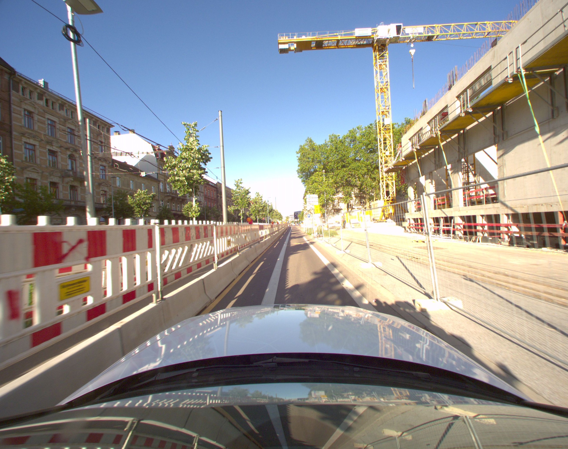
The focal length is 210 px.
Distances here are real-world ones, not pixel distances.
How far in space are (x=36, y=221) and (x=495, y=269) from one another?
134 ft

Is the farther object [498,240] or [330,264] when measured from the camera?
[498,240]

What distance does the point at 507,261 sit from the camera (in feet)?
20.2

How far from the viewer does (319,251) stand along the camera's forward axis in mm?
12006

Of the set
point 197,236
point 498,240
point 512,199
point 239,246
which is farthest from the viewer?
point 498,240

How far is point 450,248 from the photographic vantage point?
9.35 m

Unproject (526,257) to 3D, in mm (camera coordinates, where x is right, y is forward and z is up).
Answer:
(7315, 6530, -1051)

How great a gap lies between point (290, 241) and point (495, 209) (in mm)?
14154

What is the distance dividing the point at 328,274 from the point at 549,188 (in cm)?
1190

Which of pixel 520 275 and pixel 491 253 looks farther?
pixel 491 253

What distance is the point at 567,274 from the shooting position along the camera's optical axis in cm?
466

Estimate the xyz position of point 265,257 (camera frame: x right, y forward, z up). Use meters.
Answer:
(-1.06, 10.03, -1.59)

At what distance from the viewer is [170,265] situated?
3.22m

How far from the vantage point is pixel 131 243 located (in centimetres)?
248

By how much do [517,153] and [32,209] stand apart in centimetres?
3795

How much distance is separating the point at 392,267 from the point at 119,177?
45069mm

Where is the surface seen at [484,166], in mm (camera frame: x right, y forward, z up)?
(22638, 24436, 6443)

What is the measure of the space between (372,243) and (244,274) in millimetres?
9854

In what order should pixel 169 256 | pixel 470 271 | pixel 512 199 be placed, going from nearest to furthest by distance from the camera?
pixel 169 256, pixel 470 271, pixel 512 199

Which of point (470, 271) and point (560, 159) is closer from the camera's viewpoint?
point (470, 271)

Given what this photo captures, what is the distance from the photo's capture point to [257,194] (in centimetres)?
3086

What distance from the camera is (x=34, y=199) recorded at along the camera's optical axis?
1956cm

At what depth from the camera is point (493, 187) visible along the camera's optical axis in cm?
1356
